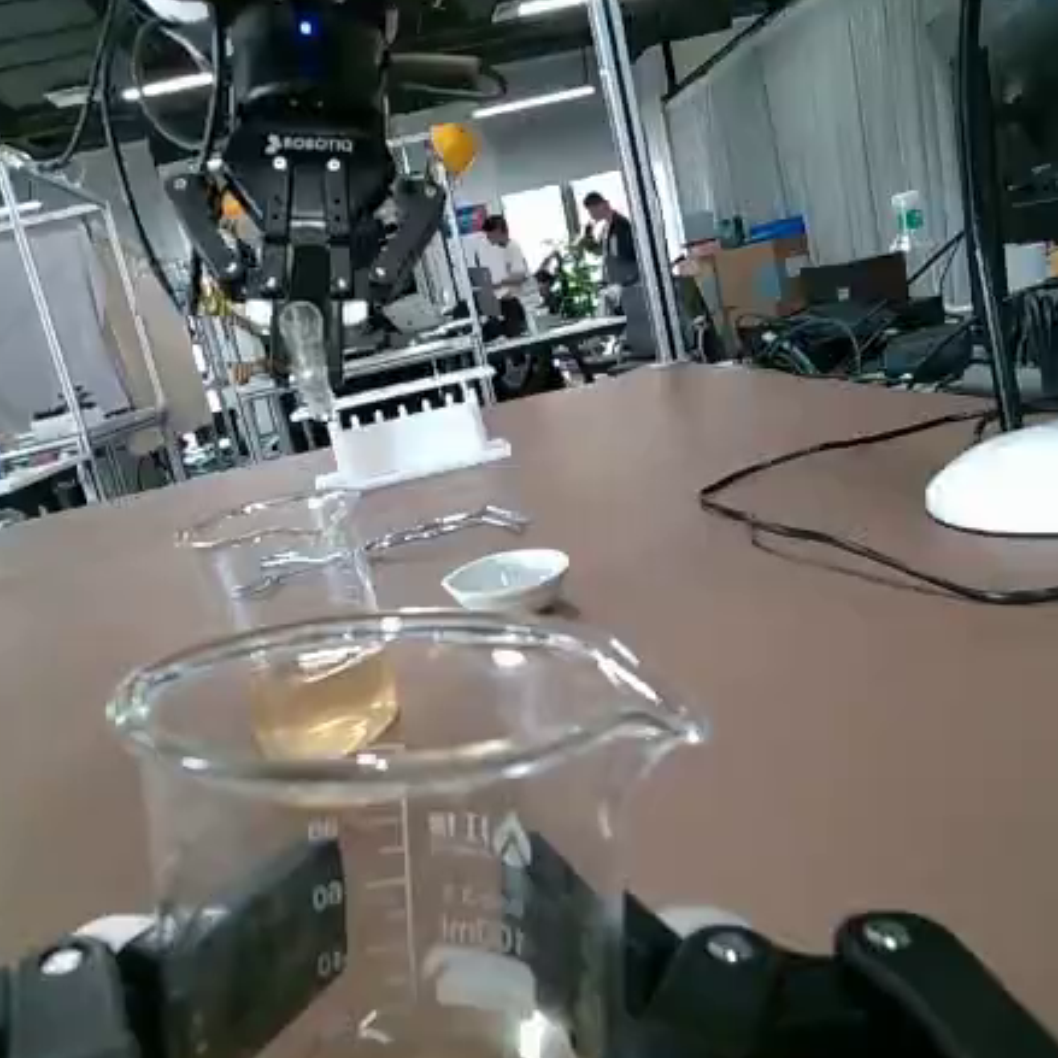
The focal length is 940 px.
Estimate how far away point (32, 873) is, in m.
0.342
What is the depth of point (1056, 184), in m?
1.063
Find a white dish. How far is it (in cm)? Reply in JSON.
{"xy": [507, 582], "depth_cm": 49.6}
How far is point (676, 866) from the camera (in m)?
0.264
